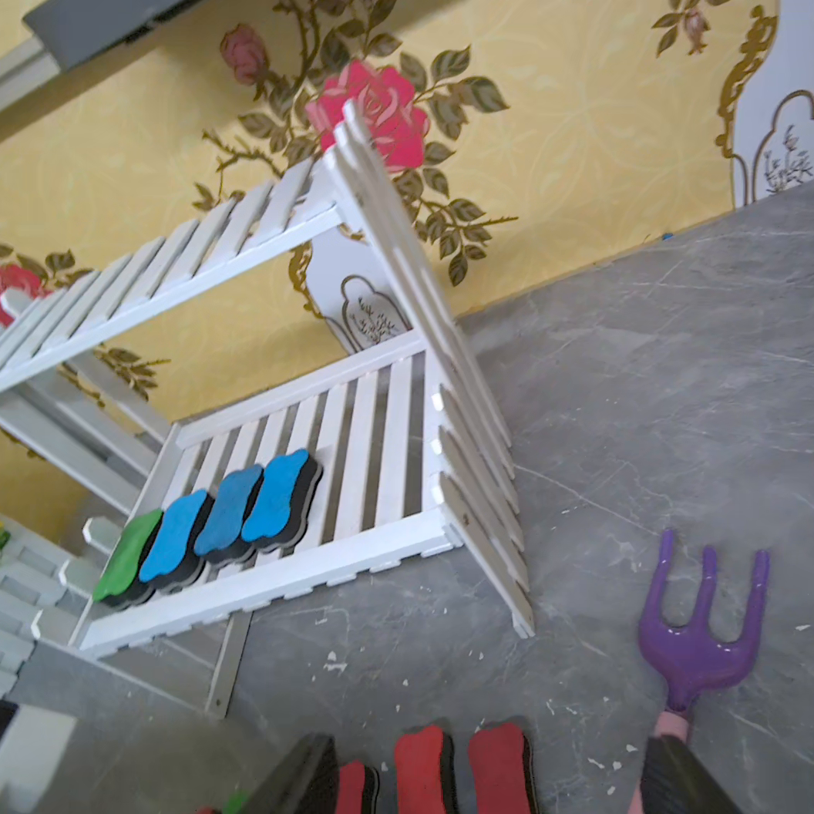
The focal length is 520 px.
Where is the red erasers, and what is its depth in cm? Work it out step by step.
Position in the image: (500, 796)
Endpoints: (477, 801), (534, 790)
Size in pixels = sqrt((534 - 477)**2 + (801 - 790)**2) = 58 px
True size ~ 3.6 cm
Depth = focal length * true size / size in pixels = 520 * 3.6 / 58 = 32.3 cm
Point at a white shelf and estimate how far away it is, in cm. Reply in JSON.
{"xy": [171, 272], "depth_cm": 30.5}
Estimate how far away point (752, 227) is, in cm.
58.3
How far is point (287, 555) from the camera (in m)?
0.34
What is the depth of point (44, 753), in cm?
18.7
